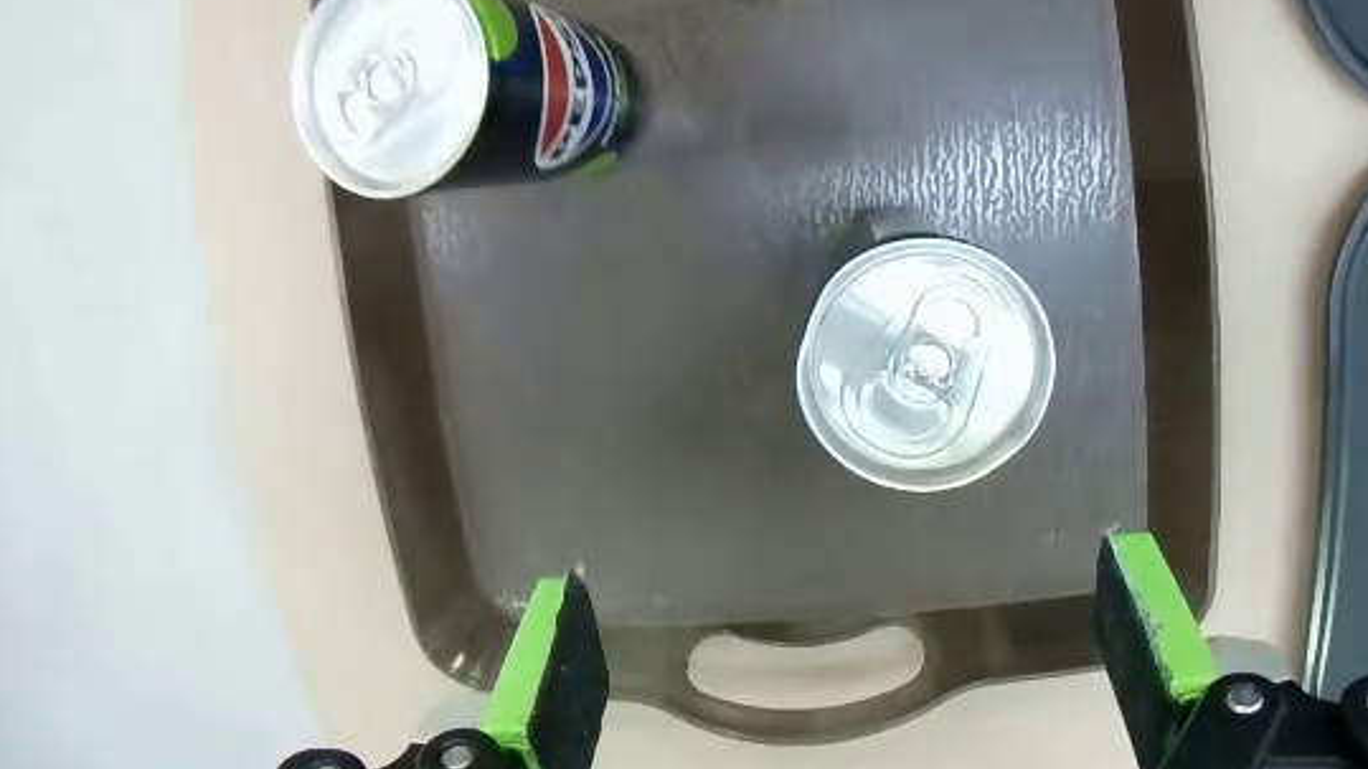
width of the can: 0.051 m
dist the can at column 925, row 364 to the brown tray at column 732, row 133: 0.143 m
